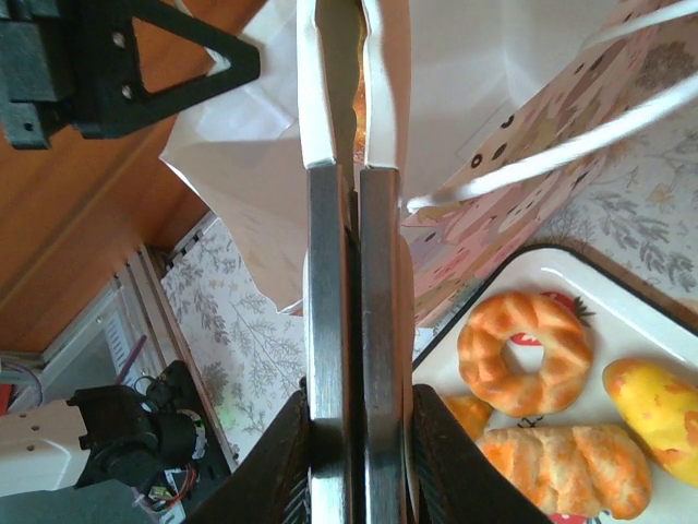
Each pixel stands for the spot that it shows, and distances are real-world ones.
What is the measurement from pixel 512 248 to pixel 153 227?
0.540 metres

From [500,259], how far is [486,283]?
30 mm

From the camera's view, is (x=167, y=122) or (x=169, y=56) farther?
(x=167, y=122)

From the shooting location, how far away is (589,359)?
330mm

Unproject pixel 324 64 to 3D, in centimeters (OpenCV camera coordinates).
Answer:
(-0.5, -4.2, 8.8)

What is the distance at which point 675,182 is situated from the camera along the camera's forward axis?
35.6 centimetres

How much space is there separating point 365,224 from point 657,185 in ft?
1.268

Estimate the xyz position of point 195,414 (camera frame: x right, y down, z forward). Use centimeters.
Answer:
(-18.8, 18.0, 51.3)

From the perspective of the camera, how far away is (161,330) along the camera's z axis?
602mm

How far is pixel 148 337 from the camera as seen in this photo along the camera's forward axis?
61.1 centimetres

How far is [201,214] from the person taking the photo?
27.31 inches

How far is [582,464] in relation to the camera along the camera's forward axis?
0.292 meters

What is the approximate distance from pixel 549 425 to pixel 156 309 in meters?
0.530

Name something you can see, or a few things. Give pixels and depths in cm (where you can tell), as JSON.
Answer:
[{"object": "open paper bag", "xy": [469, 67]}, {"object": "twisted roll", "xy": [567, 469], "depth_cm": 29.3}, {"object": "tray", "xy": [633, 317], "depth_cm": 33.7}, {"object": "ring doughnut", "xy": [524, 344]}]

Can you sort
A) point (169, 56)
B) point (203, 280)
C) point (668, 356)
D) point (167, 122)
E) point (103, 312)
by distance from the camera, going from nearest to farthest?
point (668, 356) → point (169, 56) → point (167, 122) → point (203, 280) → point (103, 312)

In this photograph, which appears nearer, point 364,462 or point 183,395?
point 364,462

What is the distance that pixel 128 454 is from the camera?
1.309 feet

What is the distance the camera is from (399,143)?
88mm
